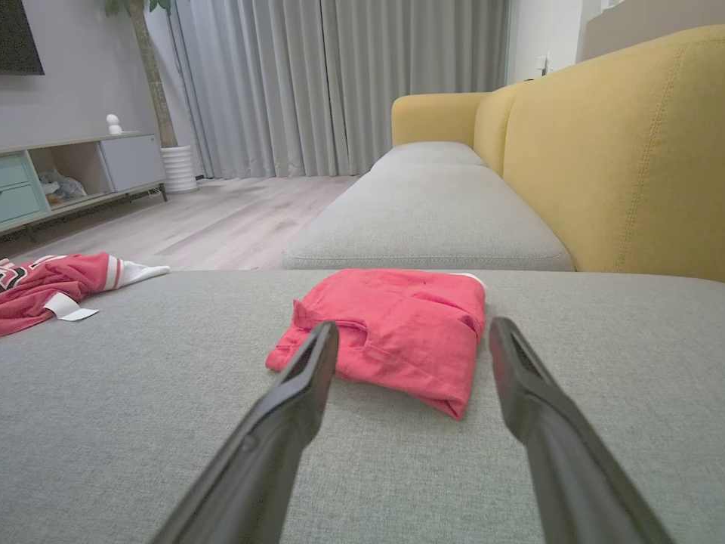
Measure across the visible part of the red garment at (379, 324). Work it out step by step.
Real size ≈ 14.8 cm
Opposite edges: (295, 302), (475, 351)
Apparent size = sqrt((475 - 295)^2 + (351 - 302)^2) = 187 px
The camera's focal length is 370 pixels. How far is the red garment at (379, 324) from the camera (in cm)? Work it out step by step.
Depth = focal length * real size / apparent size = 370 * 14.8 / 187 = 29.3 cm
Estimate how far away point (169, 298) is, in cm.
42.3
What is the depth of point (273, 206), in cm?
258.8
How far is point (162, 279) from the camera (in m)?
0.50
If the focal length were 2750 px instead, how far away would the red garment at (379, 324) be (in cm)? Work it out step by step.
Depth = focal length * real size / apparent size = 2750 * 14.8 / 187 = 217.6 cm
